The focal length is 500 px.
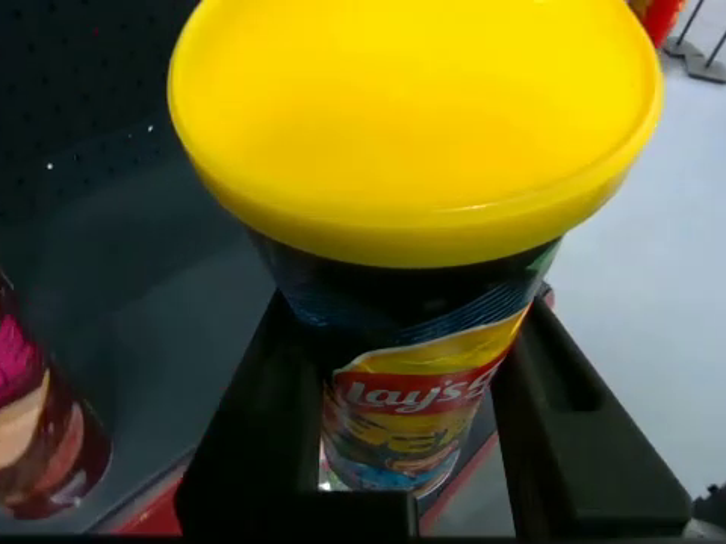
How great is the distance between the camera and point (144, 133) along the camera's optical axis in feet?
1.566

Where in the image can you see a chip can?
[412, 180]

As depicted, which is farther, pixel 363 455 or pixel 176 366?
pixel 176 366

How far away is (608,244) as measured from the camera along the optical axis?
1.806 m

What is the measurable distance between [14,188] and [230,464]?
1.501 feet

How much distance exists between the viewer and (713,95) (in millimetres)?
2361

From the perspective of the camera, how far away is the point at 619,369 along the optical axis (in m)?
1.460

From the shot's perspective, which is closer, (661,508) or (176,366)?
(661,508)

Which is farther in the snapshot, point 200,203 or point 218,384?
point 200,203

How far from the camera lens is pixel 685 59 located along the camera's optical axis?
8.245 feet

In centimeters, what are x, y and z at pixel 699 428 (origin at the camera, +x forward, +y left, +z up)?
(133.9, -93.5, -43.5)

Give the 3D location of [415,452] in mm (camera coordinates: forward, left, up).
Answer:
(107, -12, -40)

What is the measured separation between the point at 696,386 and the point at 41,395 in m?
1.681

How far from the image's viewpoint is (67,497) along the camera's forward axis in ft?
0.851

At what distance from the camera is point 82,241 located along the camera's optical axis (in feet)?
1.367

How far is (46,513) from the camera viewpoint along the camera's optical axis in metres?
0.256

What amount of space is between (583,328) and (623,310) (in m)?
0.181

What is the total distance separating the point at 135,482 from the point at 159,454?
0.020 metres
